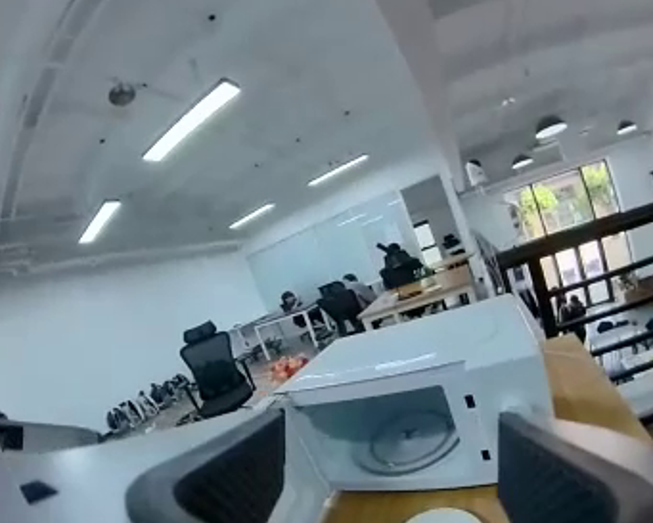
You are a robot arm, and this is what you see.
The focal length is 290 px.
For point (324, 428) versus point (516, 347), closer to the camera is point (516, 347).
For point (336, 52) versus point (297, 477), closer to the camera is point (297, 477).
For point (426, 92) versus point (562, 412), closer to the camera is point (562, 412).
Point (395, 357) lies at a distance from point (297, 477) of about 10.9in.
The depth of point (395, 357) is 17.1in.
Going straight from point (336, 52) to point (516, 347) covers 141.6in.
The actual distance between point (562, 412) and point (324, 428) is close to 18.9in.
